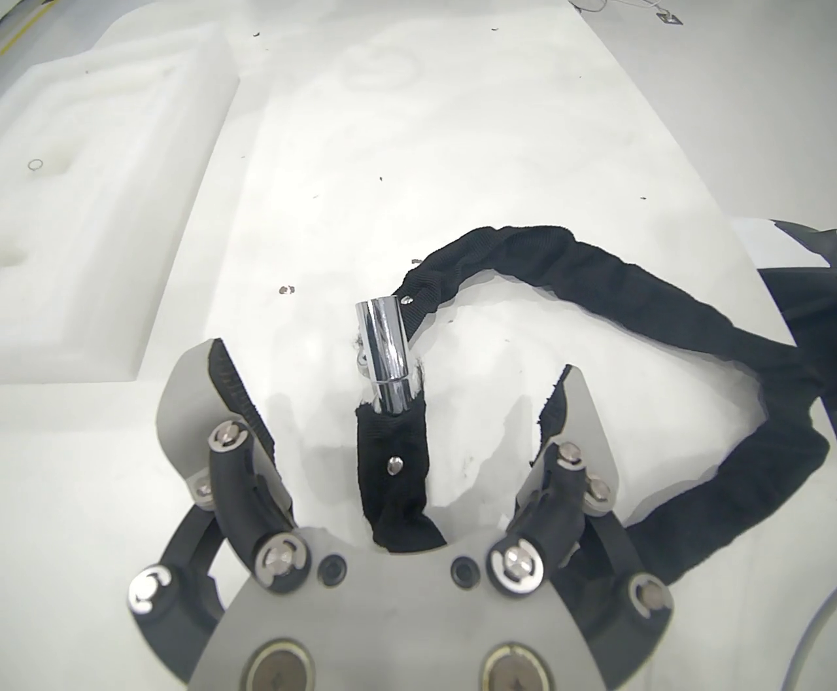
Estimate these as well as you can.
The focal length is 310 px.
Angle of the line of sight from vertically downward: 24°
